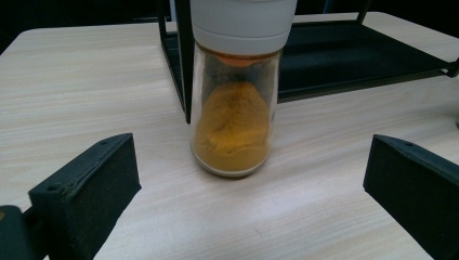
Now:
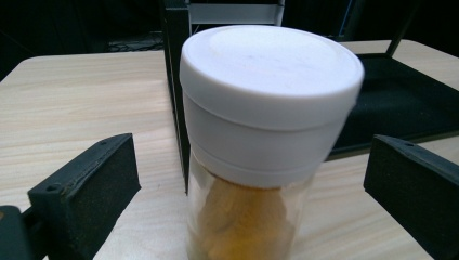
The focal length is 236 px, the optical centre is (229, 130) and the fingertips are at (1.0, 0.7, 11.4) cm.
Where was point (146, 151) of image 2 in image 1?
[149, 96]
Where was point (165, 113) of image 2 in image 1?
[162, 69]
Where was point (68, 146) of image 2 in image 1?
[81, 94]
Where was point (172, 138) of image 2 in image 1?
[171, 86]
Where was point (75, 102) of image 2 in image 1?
[80, 63]
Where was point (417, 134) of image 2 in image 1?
[376, 77]
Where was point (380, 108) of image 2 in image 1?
[348, 61]
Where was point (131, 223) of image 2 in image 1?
[144, 142]
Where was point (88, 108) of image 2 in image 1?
[92, 67]
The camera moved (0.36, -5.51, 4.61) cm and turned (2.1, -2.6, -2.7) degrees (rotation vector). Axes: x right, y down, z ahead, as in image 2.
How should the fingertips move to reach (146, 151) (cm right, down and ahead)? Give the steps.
Match in image 1: (149, 96)
Lens distortion: small
With the camera's turn undone = (149, 96) rotated by (-2.1, 2.6, 2.7) degrees = (163, 102)
Parallax in y = 102 - 151 = -49 px
Pixels from centre = 102 - 130 = -28 px
Depth = (focal length * move down - pixels from centre * move ahead) / parallax = (236 * (-5.51) - (-28) * 4.61) / (-49) = (-1300.36 - (-129.08)) / (-49) = -1171.28 / (-49) = 23.9 cm
Right of the camera = (x - centre x) * depth / focal length = (146 - 229) * 23.9 / 236 = -8.4 cm
Down from the camera = (y - centre y) * depth / focal length = (151 - 130) * 23.9 / 236 = 2.1 cm
Offset = (right, down, depth) - fingertips = (-8.4, 2.1, 23.9) - (1.0, 0.7, 11.4) = (-9.4, 1.4, 12.5) cm
Between the fingers? no
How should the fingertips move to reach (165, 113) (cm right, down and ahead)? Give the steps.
Match in image 1: (162, 69)
Lens distortion: small
With the camera's turn undone = (162, 69) rotated by (-2.1, 2.6, 2.7) degrees = (177, 76)
Parallax in y = 76 - 113 = -37 px
Pixels from centre = 76 - 130 = -54 px
Depth = (focal length * move down - pixels from centre * move ahead) / parallax = (236 * (-5.51) - (-54) * 4.61) / (-37) = (-1300.36 - (-248.94)) / (-37) = -1051.42 / (-37) = 28.4 cm
Right of the camera = (x - centre x) * depth / focal length = (165 - 229) * 28.4 / 236 = -7.7 cm
Down from the camera = (y - centre y) * depth / focal length = (113 - 130) * 28.4 / 236 = -2.0 cm
Offset = (right, down, depth) - fingertips = (-7.7, -2.0, 28.4) - (1.0, 0.7, 11.4) = (-8.7, -2.7, 17.0) cm
Between the fingers? no
